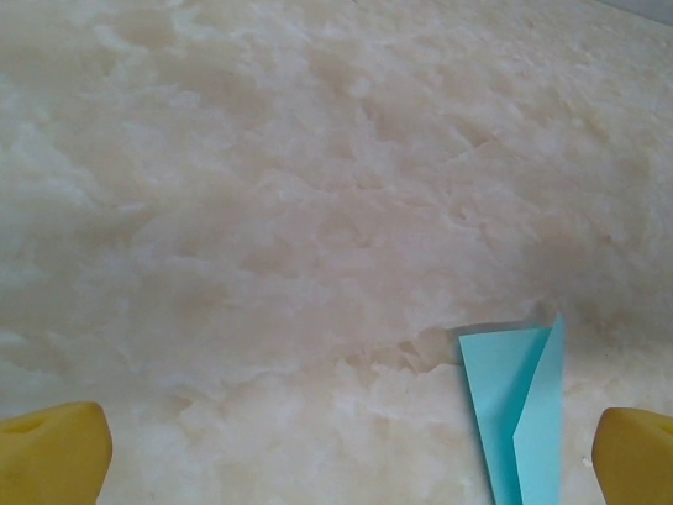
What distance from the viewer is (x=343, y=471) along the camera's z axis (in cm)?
24.9

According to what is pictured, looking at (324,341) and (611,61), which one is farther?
(611,61)

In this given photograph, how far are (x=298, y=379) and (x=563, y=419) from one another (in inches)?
7.18

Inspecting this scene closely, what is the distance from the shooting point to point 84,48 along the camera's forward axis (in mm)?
297

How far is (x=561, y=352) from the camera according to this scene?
322 mm

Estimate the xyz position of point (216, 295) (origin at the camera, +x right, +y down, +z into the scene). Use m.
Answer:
(-0.064, 0.023, 0.264)

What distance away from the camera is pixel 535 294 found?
35.1cm

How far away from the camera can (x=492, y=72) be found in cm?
45.0

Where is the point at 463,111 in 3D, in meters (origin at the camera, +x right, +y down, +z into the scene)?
(0.108, -0.119, 0.409)

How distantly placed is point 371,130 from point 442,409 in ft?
0.658

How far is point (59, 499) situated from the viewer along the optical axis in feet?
0.267

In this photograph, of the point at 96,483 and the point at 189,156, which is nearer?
the point at 96,483

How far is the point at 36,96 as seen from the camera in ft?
0.894

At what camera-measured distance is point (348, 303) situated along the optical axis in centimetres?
29.1

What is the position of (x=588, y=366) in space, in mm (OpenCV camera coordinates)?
(180, 81, 341)

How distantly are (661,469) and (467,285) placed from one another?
259 mm

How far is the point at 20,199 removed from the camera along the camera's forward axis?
246 mm

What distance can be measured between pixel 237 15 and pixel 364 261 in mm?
208

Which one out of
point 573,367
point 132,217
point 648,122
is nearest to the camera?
point 132,217

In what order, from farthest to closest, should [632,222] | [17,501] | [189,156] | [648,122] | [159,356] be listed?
1. [648,122]
2. [632,222]
3. [189,156]
4. [159,356]
5. [17,501]

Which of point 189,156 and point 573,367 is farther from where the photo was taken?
point 573,367

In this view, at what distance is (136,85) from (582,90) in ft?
1.423

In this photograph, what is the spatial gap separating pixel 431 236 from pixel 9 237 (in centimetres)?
24.6
